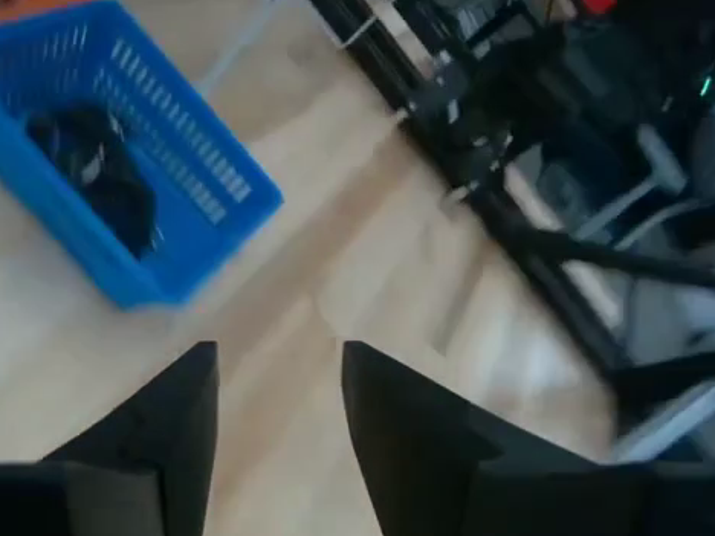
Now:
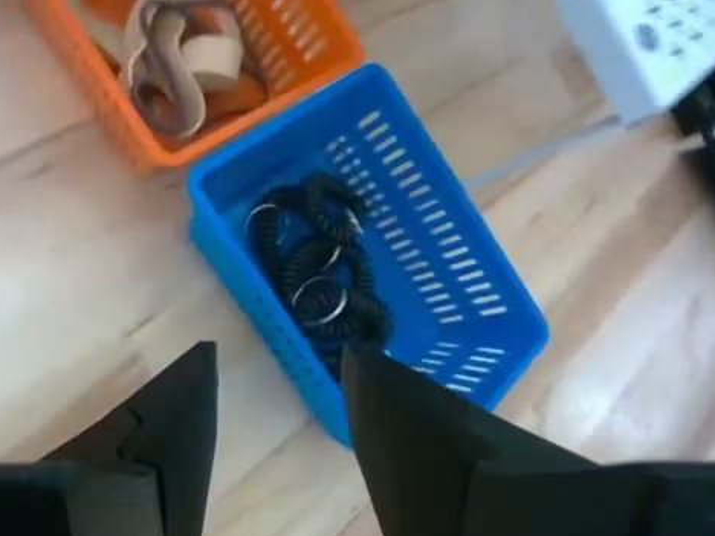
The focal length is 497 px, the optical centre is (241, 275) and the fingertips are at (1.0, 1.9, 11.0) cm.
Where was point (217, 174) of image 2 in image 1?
out of view
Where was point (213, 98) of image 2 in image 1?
out of view
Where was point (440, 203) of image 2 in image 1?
[182, 107]
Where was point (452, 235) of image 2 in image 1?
[197, 133]
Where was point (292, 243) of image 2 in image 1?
[65, 149]
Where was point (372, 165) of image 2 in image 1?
[128, 88]
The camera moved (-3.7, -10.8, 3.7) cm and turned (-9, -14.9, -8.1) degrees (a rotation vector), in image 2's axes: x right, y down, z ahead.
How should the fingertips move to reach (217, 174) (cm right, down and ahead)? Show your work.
In image 1: out of view, so can't triangulate
Depth by eye ~ 18.8 cm
Right of the camera = (x - centre x) * depth / focal length = (217 - 241) * 18.8 / 497 = -0.9 cm
Down from the camera = (y - centre y) * depth / focal length = (174 - 275) * 18.8 / 497 = -3.8 cm
From the fingertips = (right, down, depth) - fingertips = (-0.9, -3.8, 18.8) - (1.0, 1.9, 11.0) = (-1.9, -5.7, 7.8) cm
If I closed now, would that point be between the fingertips? no
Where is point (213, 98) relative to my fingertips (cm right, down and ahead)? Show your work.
In image 1: out of view, so can't triangulate
Depth by eye ~ 21.4 cm
Right of the camera = (x - centre x) * depth / focal length = (213 - 241) * 21.4 / 497 = -1.2 cm
Down from the camera = (y - centre y) * depth / focal length = (98 - 275) * 21.4 / 497 = -7.6 cm
From the fingertips = (right, down, depth) - fingertips = (-1.2, -7.6, 21.4) - (1.0, 1.9, 11.0) = (-2.2, -9.5, 10.4) cm
If I closed now, would that point be between the fingertips? no
